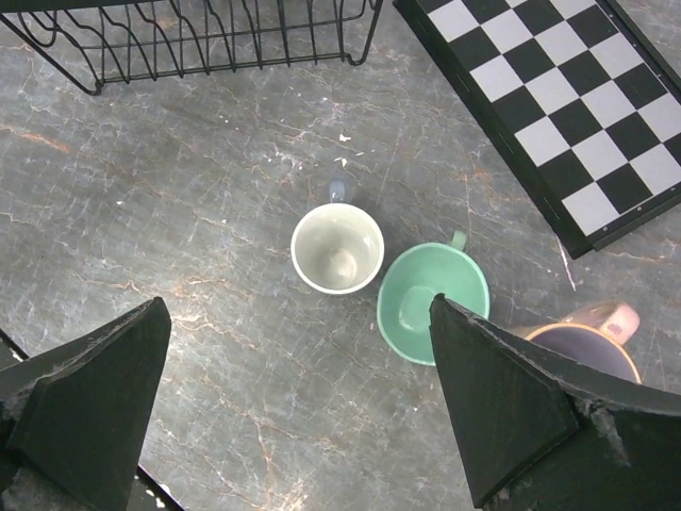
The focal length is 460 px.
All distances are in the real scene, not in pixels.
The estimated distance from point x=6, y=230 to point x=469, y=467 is forty-seven centimetres.
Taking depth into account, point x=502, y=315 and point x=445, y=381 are thirty-one centimetres apart.
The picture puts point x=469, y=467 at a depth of twelve centimetres.
